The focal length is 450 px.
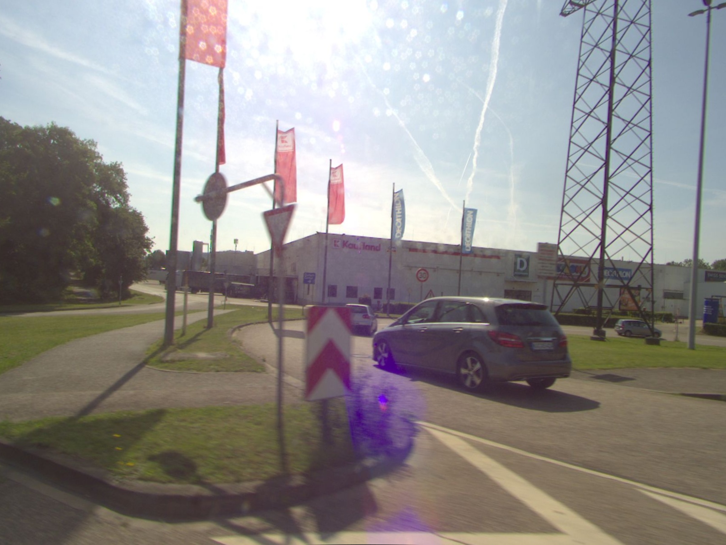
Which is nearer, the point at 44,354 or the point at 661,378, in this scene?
the point at 661,378

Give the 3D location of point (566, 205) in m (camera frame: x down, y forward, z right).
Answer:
(-4.84, 34.05, 15.52)

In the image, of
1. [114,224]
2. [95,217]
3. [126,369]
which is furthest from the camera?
[114,224]

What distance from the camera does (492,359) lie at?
6.87 m

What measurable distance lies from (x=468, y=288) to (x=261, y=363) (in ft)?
205

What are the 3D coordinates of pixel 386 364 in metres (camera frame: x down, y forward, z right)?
(1.86, 9.34, 0.50)

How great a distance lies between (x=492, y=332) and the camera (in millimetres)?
6899

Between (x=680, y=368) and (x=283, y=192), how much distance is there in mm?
22094

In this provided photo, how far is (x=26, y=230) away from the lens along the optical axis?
126ft

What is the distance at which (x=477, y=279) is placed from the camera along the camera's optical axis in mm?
69018

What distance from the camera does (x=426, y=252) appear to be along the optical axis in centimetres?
6600

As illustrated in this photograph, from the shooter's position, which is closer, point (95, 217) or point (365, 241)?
point (95, 217)

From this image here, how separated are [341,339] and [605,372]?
30.1 feet

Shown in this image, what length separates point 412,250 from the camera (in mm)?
65159

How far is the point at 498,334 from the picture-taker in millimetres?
6802

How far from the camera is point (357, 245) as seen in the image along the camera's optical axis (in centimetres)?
6227

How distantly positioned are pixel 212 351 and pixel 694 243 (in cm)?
2053

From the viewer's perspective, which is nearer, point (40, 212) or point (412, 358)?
point (412, 358)

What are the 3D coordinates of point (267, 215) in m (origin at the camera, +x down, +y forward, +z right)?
(-0.59, 4.83, -1.04)

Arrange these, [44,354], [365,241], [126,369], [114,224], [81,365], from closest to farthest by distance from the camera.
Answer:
[126,369], [81,365], [44,354], [114,224], [365,241]

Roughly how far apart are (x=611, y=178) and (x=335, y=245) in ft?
114

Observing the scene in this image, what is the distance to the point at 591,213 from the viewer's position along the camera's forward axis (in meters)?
31.5

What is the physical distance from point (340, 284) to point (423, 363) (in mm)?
53425
